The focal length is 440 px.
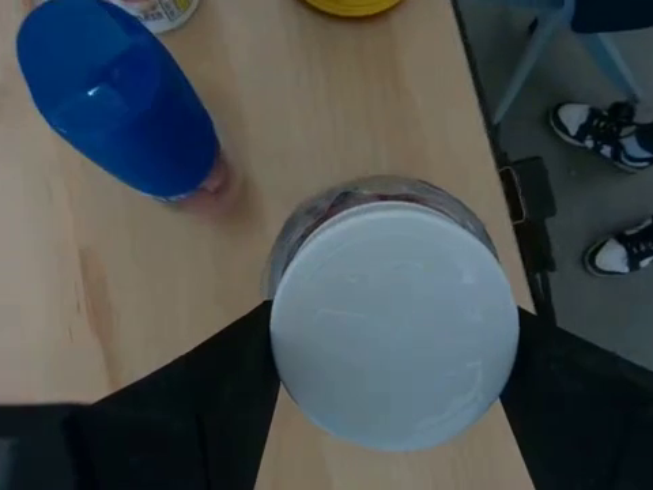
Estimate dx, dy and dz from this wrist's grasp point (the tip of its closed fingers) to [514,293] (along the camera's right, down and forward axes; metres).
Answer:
(0.076, 0.004, 0.102)

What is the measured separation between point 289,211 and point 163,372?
151 mm

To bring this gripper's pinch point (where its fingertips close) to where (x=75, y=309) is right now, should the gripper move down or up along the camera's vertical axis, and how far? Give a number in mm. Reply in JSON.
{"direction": "down", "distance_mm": 31}

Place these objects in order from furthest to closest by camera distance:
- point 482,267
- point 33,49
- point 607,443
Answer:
point 33,49 > point 482,267 > point 607,443

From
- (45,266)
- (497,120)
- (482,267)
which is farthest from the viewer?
(497,120)

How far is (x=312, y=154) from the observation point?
21.8 cm

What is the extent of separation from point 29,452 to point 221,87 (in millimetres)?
210

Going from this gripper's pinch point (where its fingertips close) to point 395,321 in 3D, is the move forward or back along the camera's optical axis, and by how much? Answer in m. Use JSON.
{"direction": "back", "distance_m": 0.025}

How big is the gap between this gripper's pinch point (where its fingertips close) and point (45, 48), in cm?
12.3

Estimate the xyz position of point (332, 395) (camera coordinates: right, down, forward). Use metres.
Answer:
(0.001, 0.030, 0.087)

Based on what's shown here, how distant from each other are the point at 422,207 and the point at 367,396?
39 mm

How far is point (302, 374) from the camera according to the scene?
87 mm

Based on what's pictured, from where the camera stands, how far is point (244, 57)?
0.222 meters

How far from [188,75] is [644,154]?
1.212 metres

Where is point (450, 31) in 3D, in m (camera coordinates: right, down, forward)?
(0.064, -0.109, 0.222)

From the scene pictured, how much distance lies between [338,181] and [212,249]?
0.225 ft

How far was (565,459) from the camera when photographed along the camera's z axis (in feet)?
0.237

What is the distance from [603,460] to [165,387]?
0.217 feet

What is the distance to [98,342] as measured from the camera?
0.356 metres

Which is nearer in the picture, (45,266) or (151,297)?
(151,297)

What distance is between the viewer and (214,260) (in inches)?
8.40

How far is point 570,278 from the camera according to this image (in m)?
1.130

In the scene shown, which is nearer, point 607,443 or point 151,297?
point 607,443

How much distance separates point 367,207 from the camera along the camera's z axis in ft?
0.285

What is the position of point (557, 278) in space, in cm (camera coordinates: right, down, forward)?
(61.1, 8.8, 113.2)

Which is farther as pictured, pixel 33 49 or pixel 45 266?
pixel 45 266

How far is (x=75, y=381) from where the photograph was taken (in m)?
0.354
